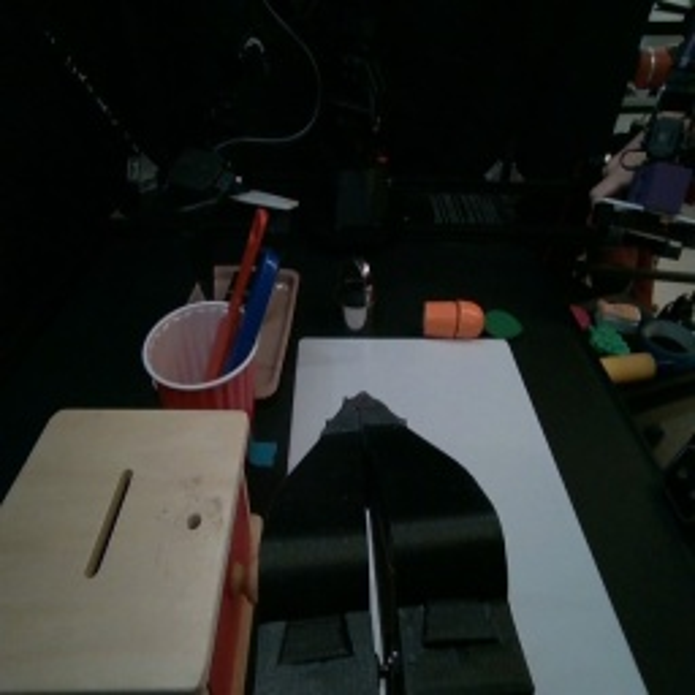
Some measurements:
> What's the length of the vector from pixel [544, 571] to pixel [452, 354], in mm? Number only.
231
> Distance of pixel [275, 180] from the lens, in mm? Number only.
814
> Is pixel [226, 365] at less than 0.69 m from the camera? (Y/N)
Y
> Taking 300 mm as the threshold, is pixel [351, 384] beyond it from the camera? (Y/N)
Y
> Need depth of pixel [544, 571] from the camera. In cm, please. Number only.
37.0
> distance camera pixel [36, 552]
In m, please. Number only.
0.233
